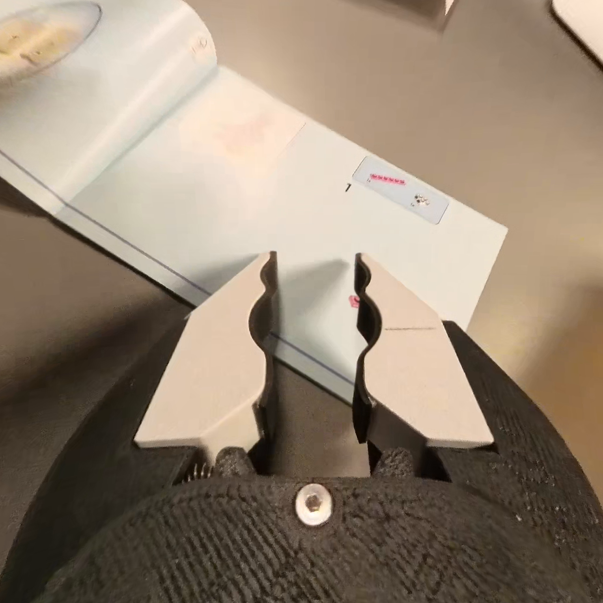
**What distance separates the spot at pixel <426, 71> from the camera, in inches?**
7.9 in

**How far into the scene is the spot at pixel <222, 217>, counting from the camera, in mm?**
162 mm

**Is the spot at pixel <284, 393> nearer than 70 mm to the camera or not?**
No

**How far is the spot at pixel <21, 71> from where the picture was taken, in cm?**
15.4 cm

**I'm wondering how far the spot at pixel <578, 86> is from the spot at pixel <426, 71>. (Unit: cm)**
11.1 cm

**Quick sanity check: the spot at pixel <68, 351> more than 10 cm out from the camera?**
Yes

